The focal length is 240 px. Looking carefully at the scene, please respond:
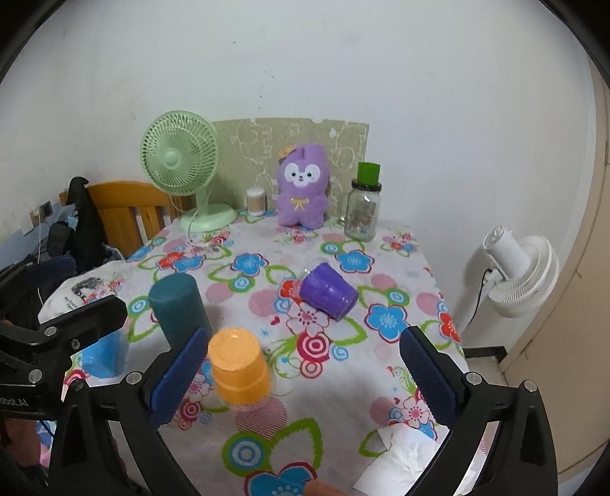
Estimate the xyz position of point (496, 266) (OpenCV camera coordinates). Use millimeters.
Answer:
(567, 17, 516)

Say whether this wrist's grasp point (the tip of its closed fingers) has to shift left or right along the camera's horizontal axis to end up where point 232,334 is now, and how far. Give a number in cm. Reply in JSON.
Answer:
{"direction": "left", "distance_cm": 7.2}

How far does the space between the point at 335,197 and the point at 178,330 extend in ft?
1.80

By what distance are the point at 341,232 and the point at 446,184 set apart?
1.179 ft

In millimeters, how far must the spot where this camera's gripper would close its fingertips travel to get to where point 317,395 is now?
166

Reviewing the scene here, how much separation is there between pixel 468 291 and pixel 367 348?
0.72m

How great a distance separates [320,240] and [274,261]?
0.14 m

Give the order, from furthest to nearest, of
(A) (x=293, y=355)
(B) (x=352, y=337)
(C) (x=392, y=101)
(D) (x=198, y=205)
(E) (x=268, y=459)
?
(D) (x=198, y=205), (C) (x=392, y=101), (B) (x=352, y=337), (A) (x=293, y=355), (E) (x=268, y=459)

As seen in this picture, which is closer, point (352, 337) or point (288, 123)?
point (352, 337)

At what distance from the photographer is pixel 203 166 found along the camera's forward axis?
1.530 feet

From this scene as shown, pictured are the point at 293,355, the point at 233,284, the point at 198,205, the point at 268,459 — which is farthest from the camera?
the point at 198,205

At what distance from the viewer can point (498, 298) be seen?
0.51 meters

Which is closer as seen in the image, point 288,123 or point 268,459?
point 268,459

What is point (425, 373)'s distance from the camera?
78mm

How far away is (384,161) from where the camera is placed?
0.58 metres

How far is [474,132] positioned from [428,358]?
72.7 cm

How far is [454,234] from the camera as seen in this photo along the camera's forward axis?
649mm

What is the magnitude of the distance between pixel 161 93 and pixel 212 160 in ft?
1.36

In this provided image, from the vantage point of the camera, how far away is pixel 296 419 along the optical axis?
0.711 ft

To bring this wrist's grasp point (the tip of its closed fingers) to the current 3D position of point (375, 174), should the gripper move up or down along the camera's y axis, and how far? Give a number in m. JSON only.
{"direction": "up", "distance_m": 0.228}

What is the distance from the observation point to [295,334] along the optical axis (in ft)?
1.06

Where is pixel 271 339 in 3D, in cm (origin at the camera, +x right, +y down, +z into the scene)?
(-4.4, 10.9, 31.2)

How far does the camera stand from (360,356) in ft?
0.95

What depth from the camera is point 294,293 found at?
0.40 m

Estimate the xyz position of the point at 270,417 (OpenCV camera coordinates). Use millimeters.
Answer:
(-36, 173, 216)

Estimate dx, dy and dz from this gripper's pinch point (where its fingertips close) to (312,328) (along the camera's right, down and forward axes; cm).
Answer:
(1.3, 6.1, 20.2)

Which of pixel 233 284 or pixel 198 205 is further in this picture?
pixel 198 205
